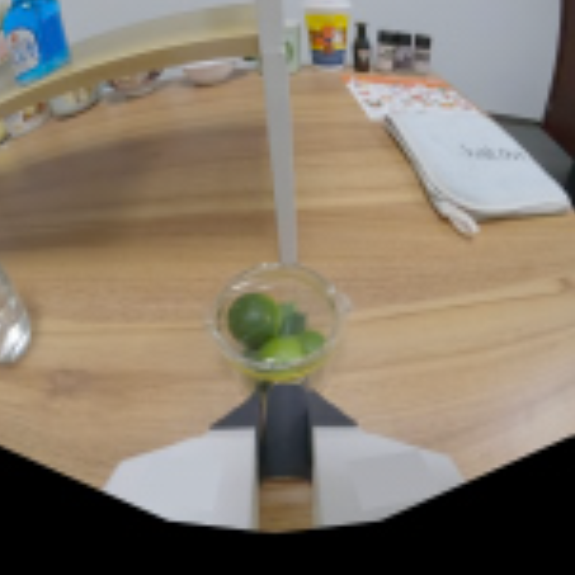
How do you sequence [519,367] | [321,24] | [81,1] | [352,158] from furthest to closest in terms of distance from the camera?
1. [81,1]
2. [321,24]
3. [352,158]
4. [519,367]

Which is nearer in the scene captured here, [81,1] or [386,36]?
[386,36]

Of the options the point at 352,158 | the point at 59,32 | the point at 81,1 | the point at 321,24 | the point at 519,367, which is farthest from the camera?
the point at 81,1

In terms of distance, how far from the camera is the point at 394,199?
10.98 inches

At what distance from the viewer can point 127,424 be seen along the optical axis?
17.0 centimetres

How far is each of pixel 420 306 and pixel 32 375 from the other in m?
0.28

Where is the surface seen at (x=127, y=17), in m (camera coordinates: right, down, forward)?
(-0.915, -1.495, 1.243)

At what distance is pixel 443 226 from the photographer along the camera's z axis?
10.14 inches

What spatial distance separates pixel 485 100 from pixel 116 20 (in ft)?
8.33

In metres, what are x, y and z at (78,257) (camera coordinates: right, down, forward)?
(-0.183, -0.020, 0.251)

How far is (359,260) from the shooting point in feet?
0.79

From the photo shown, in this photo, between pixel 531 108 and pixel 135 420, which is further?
pixel 531 108

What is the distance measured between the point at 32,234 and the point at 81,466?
0.825 feet

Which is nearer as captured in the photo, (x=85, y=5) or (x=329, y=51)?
(x=329, y=51)

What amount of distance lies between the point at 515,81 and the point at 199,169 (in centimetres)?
260.8

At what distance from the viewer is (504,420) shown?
15.9 centimetres

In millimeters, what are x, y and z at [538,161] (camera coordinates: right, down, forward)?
(1676, -734, 1594)

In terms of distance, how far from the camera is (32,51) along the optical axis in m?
0.10

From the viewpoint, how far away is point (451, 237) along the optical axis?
0.25 meters

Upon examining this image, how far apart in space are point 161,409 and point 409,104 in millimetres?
479

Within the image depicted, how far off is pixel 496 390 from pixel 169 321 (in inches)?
8.58

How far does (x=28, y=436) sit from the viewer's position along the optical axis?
155mm

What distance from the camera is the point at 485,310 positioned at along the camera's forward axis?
207mm
